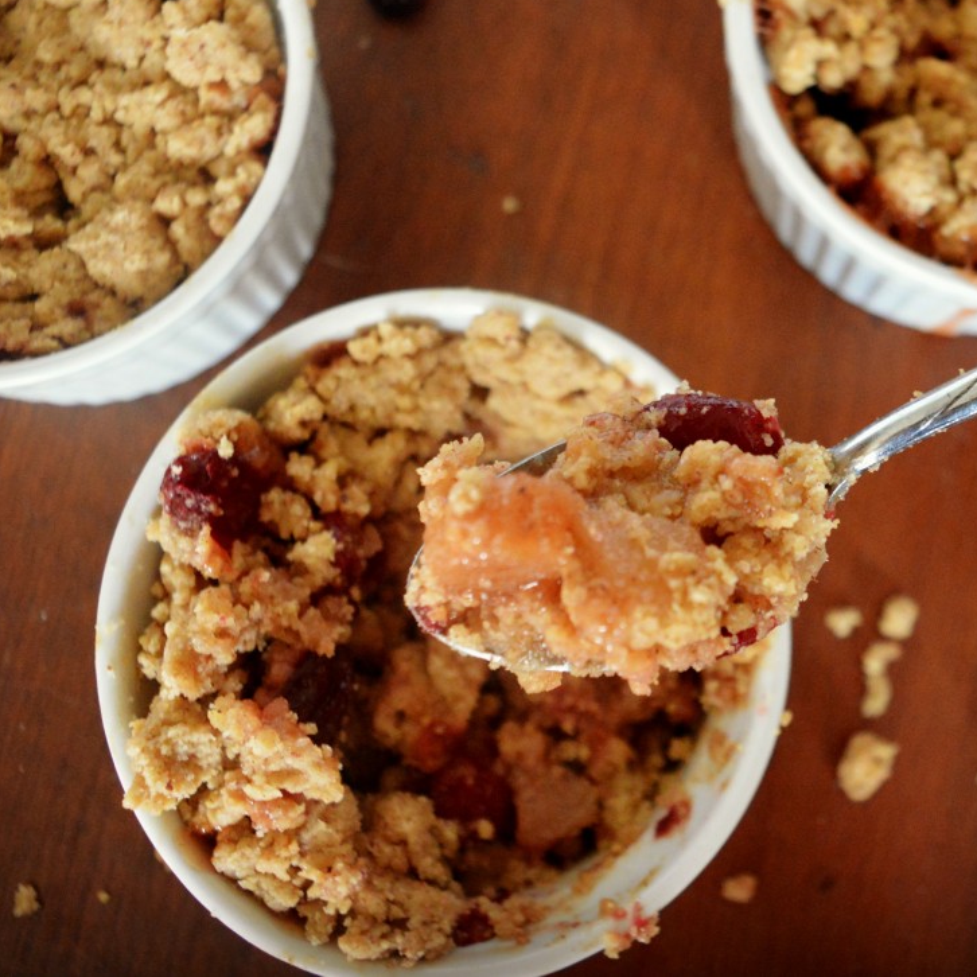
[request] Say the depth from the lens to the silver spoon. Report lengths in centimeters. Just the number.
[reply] 19.1
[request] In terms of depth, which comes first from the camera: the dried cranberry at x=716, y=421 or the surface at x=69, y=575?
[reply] dried cranberry at x=716, y=421
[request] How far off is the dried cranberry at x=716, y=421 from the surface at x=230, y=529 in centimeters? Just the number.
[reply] 5.9
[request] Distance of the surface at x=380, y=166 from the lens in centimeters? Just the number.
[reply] 25.6
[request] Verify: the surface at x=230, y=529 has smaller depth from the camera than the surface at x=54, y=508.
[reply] yep
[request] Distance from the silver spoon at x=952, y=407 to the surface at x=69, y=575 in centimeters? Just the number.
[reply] 12.4
